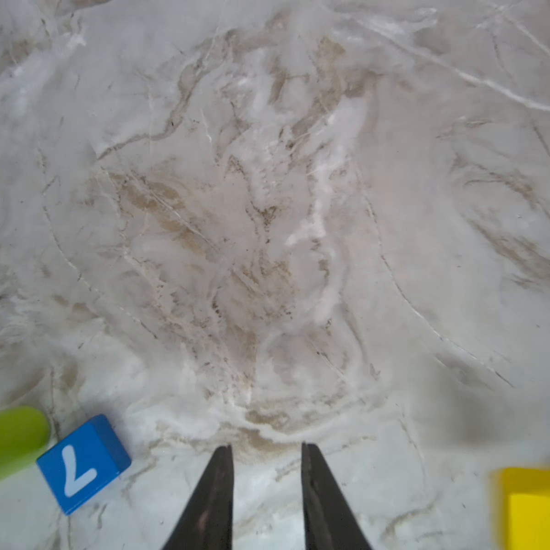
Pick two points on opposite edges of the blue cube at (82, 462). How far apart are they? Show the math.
Real size ~ 2.9 cm
Edge pixels: (64, 438), (102, 488)
Apparent size = sqrt((102 - 64)**2 + (488 - 438)**2) = 63 px
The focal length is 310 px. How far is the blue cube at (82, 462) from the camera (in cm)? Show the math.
Distance from the camera = focal length * real size / apparent size = 310 * 2.9 / 63 = 14.3 cm
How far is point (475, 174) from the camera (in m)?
0.199
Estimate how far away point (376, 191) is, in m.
0.195
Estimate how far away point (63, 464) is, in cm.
14.8
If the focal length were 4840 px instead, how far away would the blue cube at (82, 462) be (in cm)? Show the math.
Distance from the camera = focal length * real size / apparent size = 4840 * 2.9 / 63 = 222.8 cm
